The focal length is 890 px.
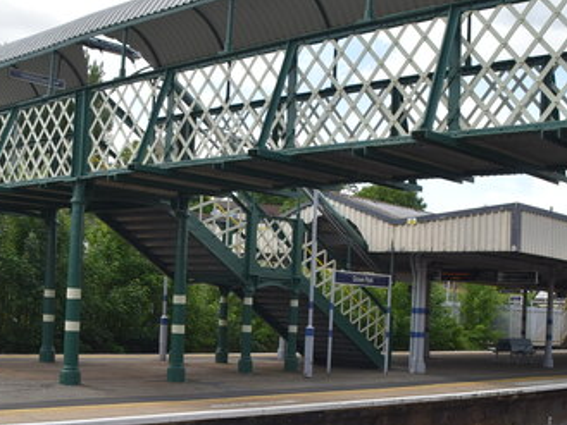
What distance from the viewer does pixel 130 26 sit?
15.6m

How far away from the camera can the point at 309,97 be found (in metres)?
12.8

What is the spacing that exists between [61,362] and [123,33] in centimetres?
831

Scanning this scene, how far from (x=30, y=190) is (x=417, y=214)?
11.5 m

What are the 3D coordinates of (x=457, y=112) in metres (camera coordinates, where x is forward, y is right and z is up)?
(11.20, 2.17, 1.24)

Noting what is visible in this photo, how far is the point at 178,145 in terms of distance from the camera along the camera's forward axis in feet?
47.5

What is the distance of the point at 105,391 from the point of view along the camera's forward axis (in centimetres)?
1450

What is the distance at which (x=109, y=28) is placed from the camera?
1578 centimetres

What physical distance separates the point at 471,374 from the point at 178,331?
972 centimetres

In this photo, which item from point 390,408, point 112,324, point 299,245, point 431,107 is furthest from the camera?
point 112,324

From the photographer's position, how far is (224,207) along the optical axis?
782 inches

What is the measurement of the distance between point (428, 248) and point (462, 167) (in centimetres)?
995

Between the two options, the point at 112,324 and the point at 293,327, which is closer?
the point at 293,327

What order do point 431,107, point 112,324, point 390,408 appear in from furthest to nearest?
point 112,324 → point 390,408 → point 431,107

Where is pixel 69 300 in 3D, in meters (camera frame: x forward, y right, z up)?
(15.59, -3.76, -1.55)

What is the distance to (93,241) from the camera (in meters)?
27.6

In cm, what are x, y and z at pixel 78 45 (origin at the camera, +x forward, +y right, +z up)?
(1729, -394, 320)

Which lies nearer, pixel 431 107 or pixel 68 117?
pixel 431 107

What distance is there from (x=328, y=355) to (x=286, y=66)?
10005mm

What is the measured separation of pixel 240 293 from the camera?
20.9 m

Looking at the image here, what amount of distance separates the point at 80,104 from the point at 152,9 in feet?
7.40

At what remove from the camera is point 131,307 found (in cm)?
2689

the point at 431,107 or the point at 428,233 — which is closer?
the point at 431,107
